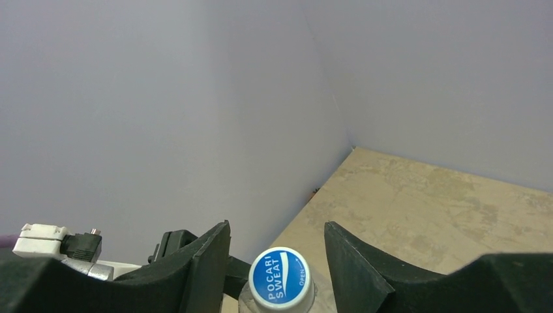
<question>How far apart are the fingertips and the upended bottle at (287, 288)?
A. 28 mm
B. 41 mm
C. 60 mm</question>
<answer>A.</answer>
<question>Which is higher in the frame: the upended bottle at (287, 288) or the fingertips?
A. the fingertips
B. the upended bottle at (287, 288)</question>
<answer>A.</answer>
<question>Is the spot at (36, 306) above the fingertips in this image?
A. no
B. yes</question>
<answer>A.</answer>
